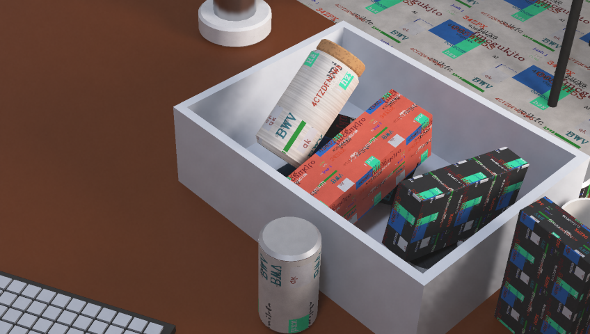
The can at (289, 274) — depth, in metres?
Answer: 0.982 metres.
Which has the larger depth value, point (575, 241) or the box at (368, 156)?
Answer: The box at (368, 156).
Find the depth of the jar at (311, 103). Measure in metres.
Answer: 1.085 metres.
camera to point (529, 121) distance pls
Measure in metres.
Answer: 2.727 metres.
What depth would a depth sensor at the camera report for point (327, 273), in metres?
Answer: 1.069 metres.
How much distance lies between the can at (289, 274) and the jar at (311, 103), point to point, in metres?
Answer: 0.212 metres.
